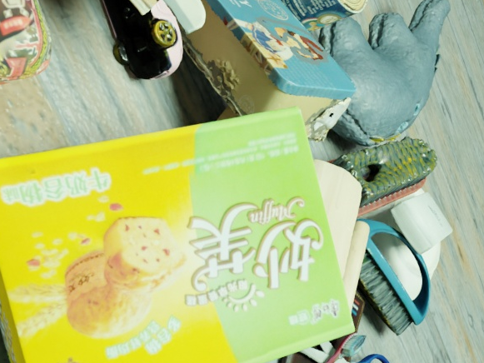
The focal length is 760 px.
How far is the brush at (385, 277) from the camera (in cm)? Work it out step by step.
Edge pixels: (364, 220), (425, 316)
Physical size across the line of sight ≈ 11.8 cm
Apparent size = √((425 - 364)² + (316 - 220)²) = 114 px
Depth = focal length · physical size / apparent size = 760 · 11.8 / 114 = 78.7 cm
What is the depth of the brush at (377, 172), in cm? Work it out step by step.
Edge pixels: (331, 162), (436, 156)
Physical size across the line of sight ≈ 10.8 cm
Apparent size = √((436 - 331)² + (162 - 156)²) = 105 px
Depth = focal length · physical size / apparent size = 760 · 10.8 / 105 = 78.2 cm
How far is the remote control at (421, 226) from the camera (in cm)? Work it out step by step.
Edge pixels: (405, 198), (436, 245)
Physical size across the line of sight ≈ 6.0 cm
Apparent size = √((436 - 405)² + (245 - 198)²) = 56 px
Depth = focal length · physical size / apparent size = 760 · 6.0 / 56 = 81.4 cm
